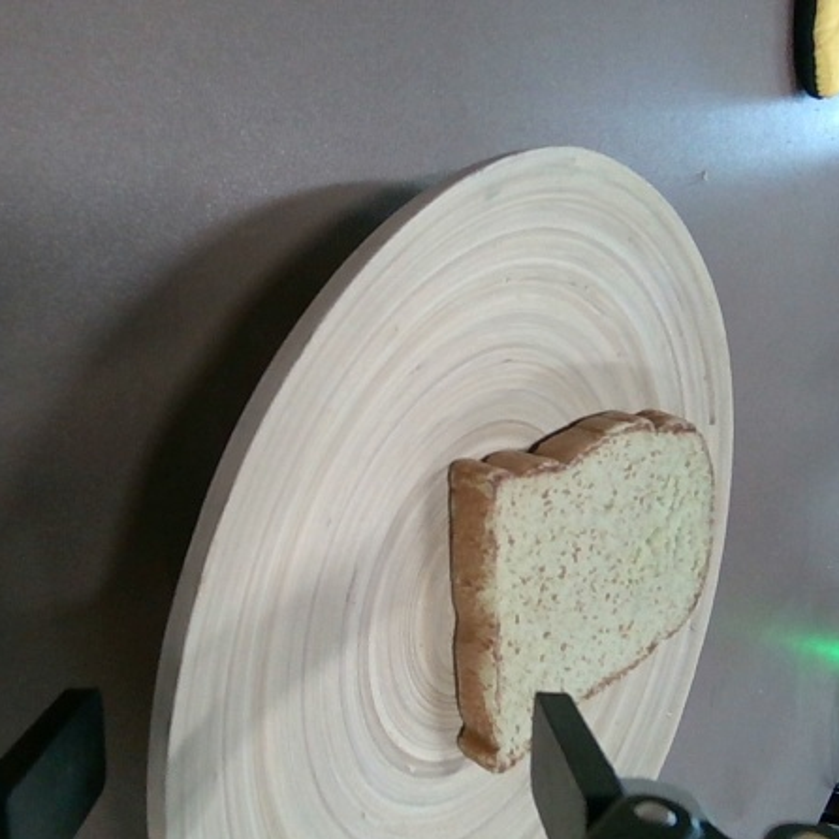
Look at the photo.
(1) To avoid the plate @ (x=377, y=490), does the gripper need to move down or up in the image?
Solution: down
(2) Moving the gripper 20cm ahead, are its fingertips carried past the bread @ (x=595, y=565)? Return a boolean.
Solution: true
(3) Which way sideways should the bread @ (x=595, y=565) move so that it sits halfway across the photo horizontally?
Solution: left
